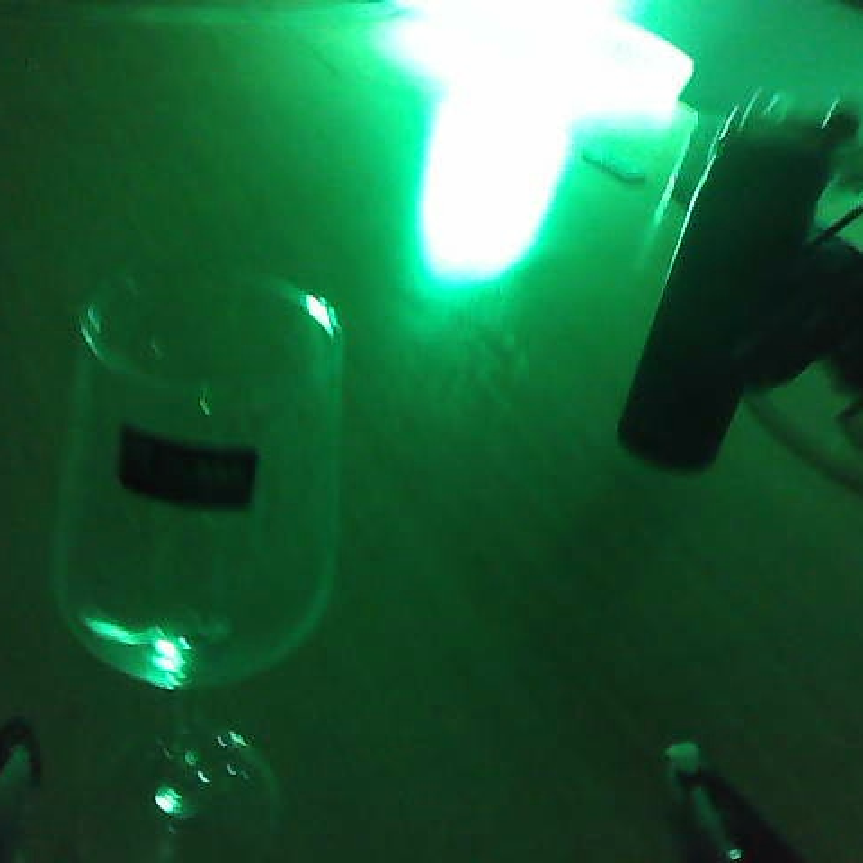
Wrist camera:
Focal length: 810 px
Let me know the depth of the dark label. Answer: 17.7 centimeters
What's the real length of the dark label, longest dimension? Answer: 2.9 centimeters
